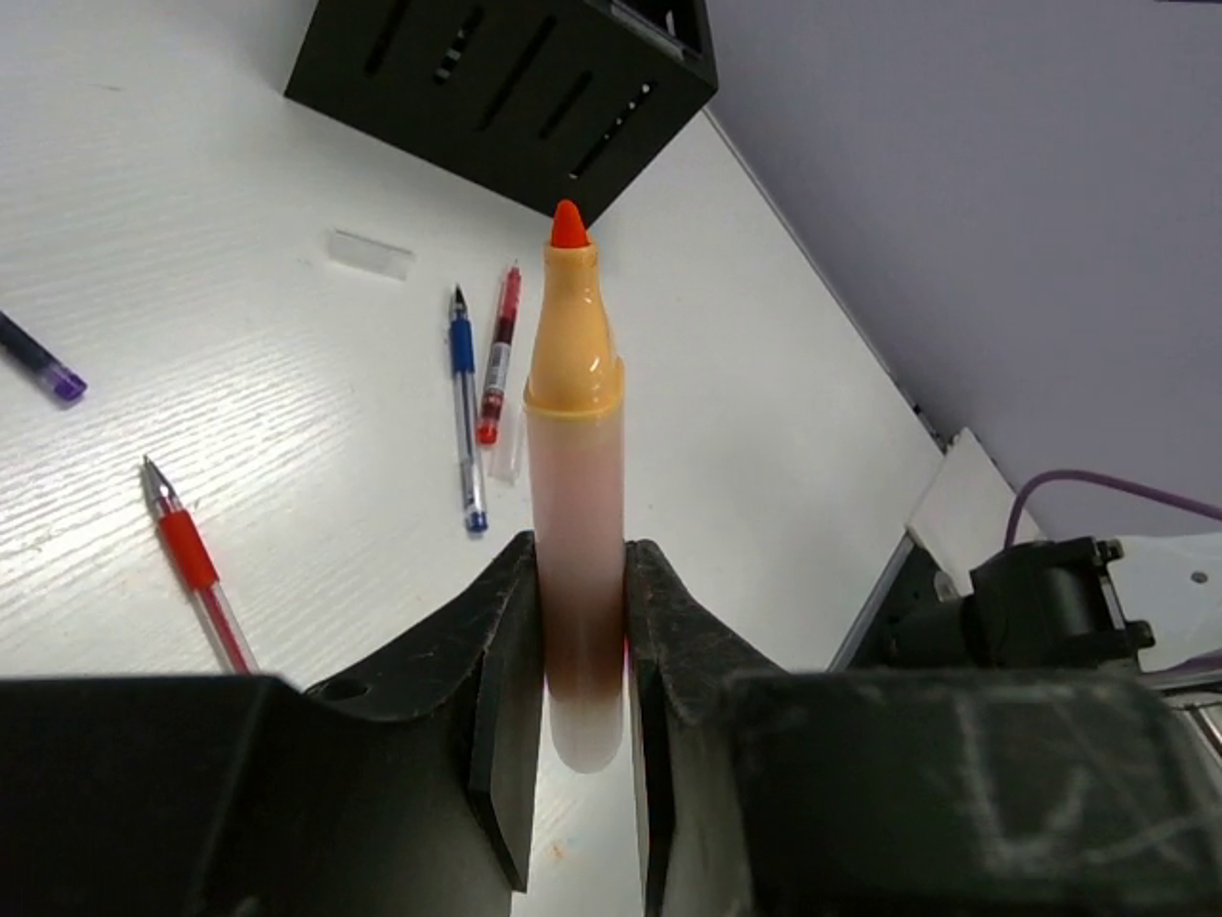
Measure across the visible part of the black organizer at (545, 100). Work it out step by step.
True size ~ 19.9 cm
Edge pixels: (319, 110), (697, 110)
Size in pixels = 697 - 319 = 378 px
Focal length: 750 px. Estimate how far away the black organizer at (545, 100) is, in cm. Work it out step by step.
Distance from the camera = focal length * true size / size in pixels = 750 * 19.9 / 378 = 39.5 cm
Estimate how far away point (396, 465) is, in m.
0.34
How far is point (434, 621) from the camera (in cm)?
9.5
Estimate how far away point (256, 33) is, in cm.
38.4
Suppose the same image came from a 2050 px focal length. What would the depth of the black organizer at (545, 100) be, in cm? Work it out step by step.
Distance from the camera = focal length * true size / size in pixels = 2050 * 19.9 / 378 = 107.9 cm
